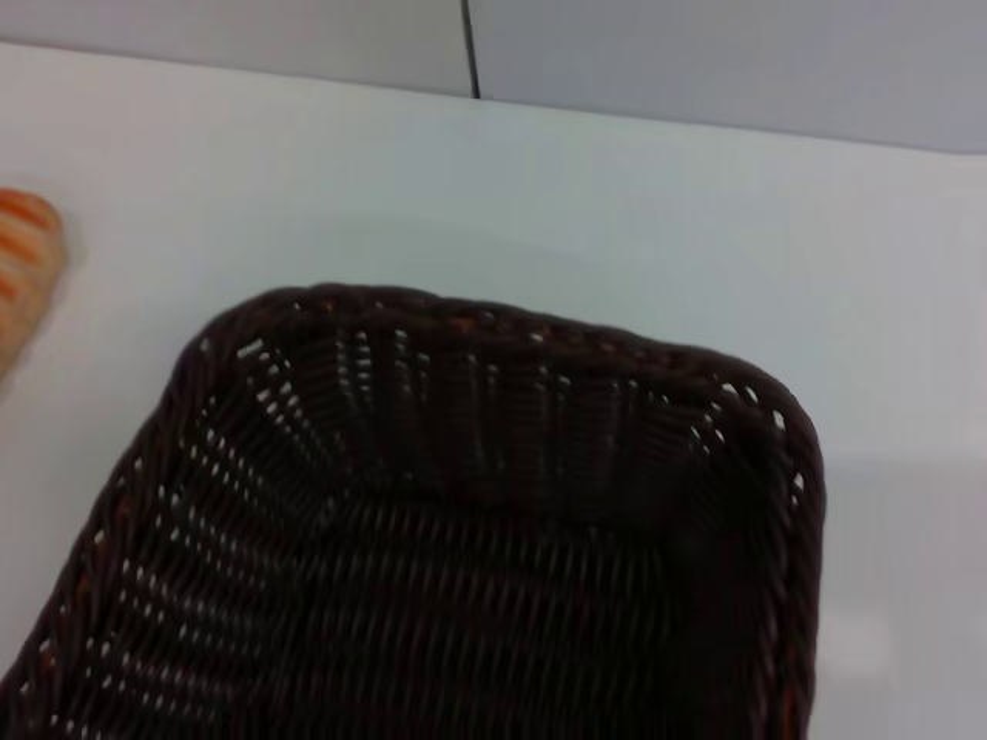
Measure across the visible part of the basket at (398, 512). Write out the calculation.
Actual span ≈ 20.8 cm
Opposite edges: (93, 511), (823, 513)
Span in pixels = sqrt((823 - 93)^2 + (513 - 511)^2) = 730 px
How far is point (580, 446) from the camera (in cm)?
31.1
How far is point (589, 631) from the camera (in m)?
0.327
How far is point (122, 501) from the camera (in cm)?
28.1
